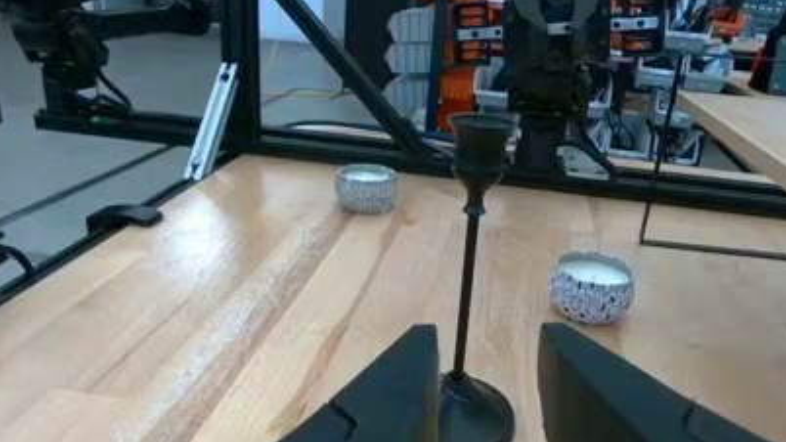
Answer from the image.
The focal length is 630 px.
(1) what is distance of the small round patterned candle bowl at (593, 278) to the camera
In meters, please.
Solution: Approximately 0.451 m.
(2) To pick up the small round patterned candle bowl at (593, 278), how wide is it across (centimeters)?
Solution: Best guess: 5.9 cm.
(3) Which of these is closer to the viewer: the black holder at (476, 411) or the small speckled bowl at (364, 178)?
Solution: The black holder is closer.
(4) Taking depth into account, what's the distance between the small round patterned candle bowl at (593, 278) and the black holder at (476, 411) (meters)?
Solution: 0.155 m
